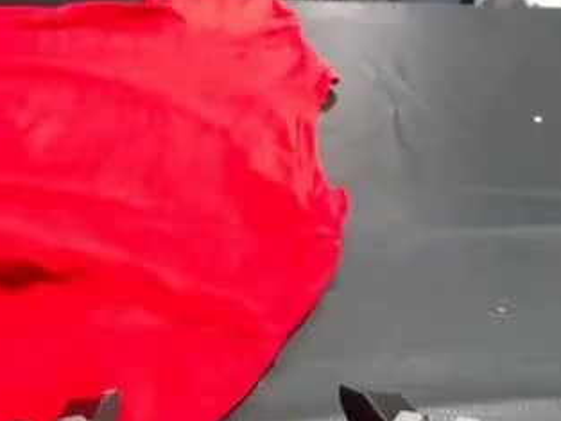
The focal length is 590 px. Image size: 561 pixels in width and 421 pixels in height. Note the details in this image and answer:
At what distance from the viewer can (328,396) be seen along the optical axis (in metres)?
0.258

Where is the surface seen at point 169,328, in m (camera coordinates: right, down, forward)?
(-0.051, 0.054, 0.265)

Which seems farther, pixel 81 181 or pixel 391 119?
pixel 391 119

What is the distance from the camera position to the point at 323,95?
1.571 ft

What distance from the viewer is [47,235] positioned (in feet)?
0.969

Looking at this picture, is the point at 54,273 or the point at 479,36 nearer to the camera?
the point at 54,273

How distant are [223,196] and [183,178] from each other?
3.0 cm

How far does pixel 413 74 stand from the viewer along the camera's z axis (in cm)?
53.0

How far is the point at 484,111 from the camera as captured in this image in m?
0.484

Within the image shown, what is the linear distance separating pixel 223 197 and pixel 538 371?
0.184 metres

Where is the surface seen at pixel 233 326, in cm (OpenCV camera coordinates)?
(-2.2, 5.5, 27.3)

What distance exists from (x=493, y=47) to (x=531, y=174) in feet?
0.687

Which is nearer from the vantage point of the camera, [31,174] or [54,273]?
[54,273]

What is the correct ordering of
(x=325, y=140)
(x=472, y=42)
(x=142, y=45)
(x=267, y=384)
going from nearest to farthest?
1. (x=267, y=384)
2. (x=325, y=140)
3. (x=142, y=45)
4. (x=472, y=42)

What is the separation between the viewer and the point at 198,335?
270mm

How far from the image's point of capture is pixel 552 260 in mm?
345

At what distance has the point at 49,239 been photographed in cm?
29.2

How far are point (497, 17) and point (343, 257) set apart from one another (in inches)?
16.67

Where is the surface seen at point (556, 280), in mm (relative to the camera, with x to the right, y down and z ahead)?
(146, 38, 333)

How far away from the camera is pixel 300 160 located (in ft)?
1.259

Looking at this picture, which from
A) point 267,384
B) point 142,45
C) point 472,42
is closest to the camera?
point 267,384

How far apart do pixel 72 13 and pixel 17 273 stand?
337 millimetres

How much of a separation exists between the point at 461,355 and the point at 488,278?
0.198ft
